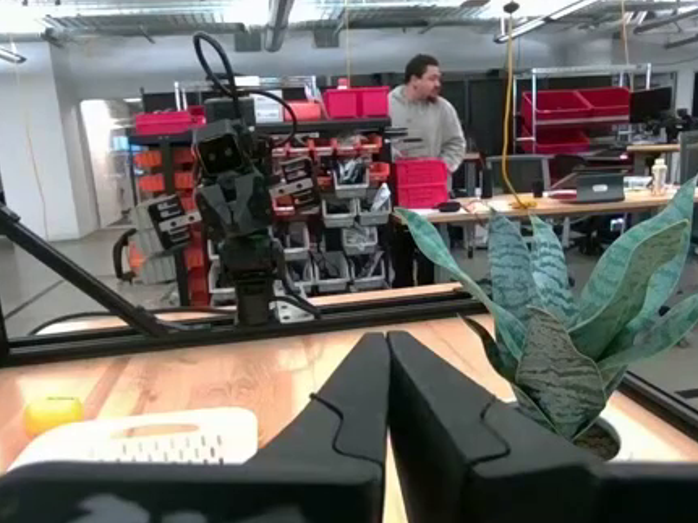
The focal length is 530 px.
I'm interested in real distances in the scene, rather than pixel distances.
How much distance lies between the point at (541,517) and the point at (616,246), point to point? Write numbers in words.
Thirty-four centimetres
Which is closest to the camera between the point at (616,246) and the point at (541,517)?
The point at (541,517)
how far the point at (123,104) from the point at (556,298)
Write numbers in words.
Five hundred forty-one centimetres
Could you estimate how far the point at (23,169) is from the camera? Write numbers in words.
Four hundred seventy-eight centimetres
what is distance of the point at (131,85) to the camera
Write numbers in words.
Four hundred ninety-five centimetres
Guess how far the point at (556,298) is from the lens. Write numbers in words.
Thirty-three centimetres
